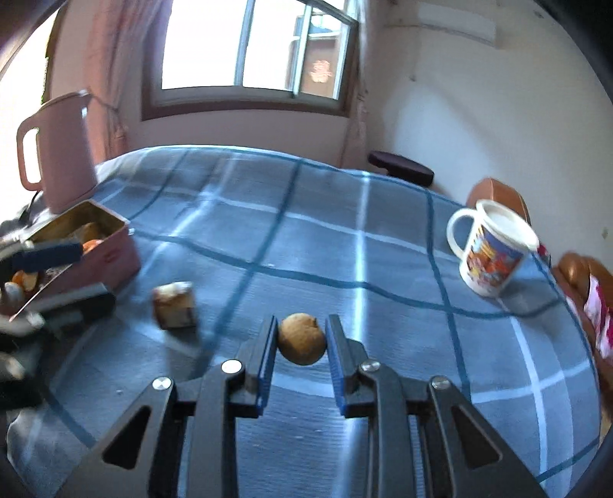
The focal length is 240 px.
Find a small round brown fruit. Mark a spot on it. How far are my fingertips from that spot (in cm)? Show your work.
Where the fingertips would meet: at (301, 326), depth ≈ 12.9 cm
Small round brown fruit: at (302, 344), depth ≈ 10.6 cm
Forward = object depth - fingertip depth = 10.6 - 12.9 = -2.3 cm
Right of the fingertips ≈ 0.0 cm
Down from the fingertips ≈ 0.2 cm
Distance = √(forward² + right² + down²) = √((-2.3)² + 0.0² + 0.2²) = 2.3 cm
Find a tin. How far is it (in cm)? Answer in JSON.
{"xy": [111, 256], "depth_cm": 16.1}
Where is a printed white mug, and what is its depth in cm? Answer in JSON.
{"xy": [490, 253], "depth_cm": 20.0}
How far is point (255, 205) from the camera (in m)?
0.305
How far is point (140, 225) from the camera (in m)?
0.256
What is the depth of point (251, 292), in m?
0.197
